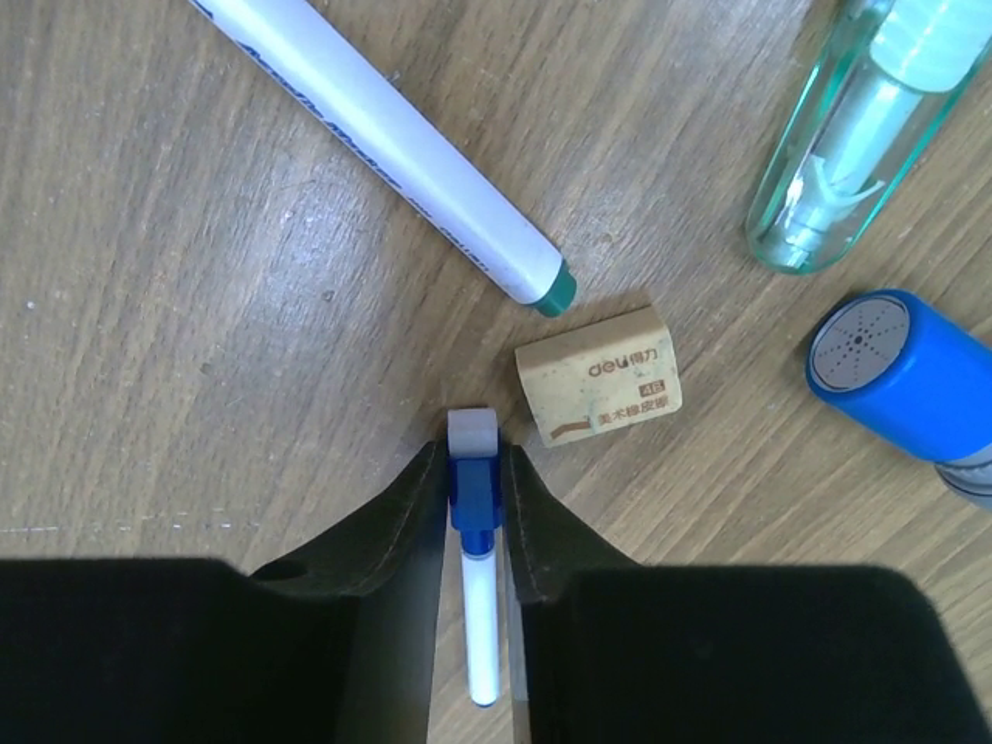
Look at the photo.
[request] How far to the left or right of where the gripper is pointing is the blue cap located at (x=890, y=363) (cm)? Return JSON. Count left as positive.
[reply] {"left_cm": -8.2}
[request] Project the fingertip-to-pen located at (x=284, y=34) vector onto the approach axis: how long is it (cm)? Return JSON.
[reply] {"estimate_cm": 2.3}
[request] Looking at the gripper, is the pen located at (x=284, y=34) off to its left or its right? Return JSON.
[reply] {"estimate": "left"}
